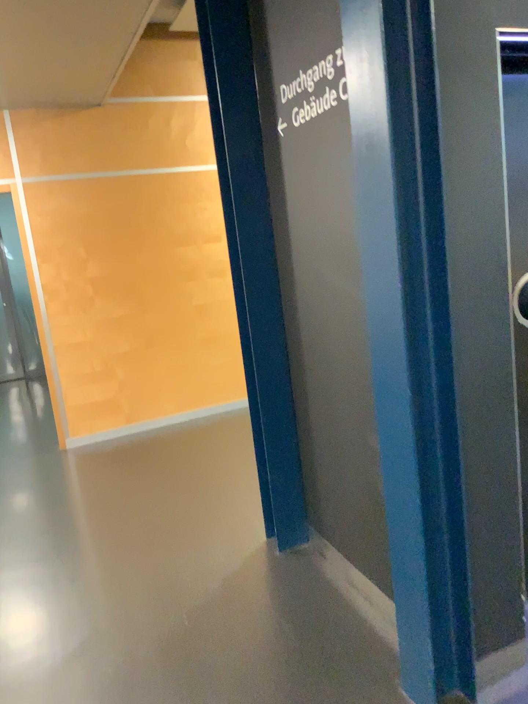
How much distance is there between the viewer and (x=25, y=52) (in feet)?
10.3

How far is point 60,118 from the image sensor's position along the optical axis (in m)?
4.36

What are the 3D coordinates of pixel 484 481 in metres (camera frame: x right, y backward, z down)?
(0.65, -1.72, 0.40)

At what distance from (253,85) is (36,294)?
2.78 metres

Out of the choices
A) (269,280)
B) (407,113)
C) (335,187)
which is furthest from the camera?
(269,280)

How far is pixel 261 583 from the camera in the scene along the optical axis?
7.99 feet

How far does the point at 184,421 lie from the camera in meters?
4.89

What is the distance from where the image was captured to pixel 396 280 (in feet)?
4.77

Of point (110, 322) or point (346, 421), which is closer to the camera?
point (346, 421)

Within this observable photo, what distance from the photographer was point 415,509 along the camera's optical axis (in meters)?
1.65

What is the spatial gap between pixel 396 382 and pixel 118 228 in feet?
11.8

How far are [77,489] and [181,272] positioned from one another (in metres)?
2.00

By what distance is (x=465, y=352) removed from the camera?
1649 mm

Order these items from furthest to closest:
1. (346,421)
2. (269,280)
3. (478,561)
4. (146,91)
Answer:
(146,91) > (269,280) > (346,421) > (478,561)

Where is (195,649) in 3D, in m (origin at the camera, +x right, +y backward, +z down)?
(-0.24, -2.09, 1.09)

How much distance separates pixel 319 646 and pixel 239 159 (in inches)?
73.4

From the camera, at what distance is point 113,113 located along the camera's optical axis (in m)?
4.52

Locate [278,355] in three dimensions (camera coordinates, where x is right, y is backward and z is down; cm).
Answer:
(7, -259, 5)

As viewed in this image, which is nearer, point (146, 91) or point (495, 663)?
point (495, 663)

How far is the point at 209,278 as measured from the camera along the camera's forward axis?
497 cm

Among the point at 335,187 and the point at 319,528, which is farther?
the point at 319,528

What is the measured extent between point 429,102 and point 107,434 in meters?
3.86

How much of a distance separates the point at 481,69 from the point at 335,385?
113cm
